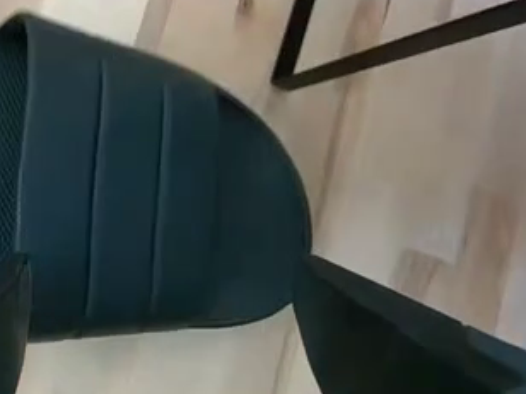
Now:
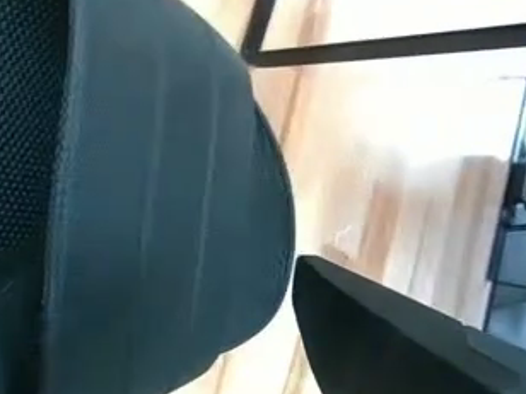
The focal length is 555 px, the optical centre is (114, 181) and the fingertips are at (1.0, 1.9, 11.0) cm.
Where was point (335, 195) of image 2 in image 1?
[413, 200]
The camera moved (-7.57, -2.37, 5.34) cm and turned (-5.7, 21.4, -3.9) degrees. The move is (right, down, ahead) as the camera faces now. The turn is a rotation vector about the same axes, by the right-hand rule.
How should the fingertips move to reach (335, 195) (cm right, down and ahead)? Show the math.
Same point in image 1: (413, 200)
Lens distortion: small
Without the rotation = (413, 200) rotated by (5.7, -21.4, 3.9) degrees = (181, 157)
Disparity in x = 181 - 335 = -154 px
Pixels from centre = 181 - 114 = 67 px
Depth = (focal length × move right - pixels from centre × move ahead) / disparity = (555 × (-7.57) - 67 × 5.34) / (-154) = (-4201.35 - 357.78) / (-154) = -4559.13 / (-154) = 29.6 cm
Right of the camera = (x - centre x) × depth / focal length = (335 - 114) × 29.6 / 555 = 11.8 cm
Down from the camera = (y - centre y) × depth / focal length = (195 - 181) × 29.6 / 555 = 0.7 cm
Offset = (right, down, depth) - fingertips = (11.8, 0.7, 29.6) - (1.0, 1.9, 11.0) = (10.8, -1.2, 18.6) cm
Would the fingertips close on that exact spot? no
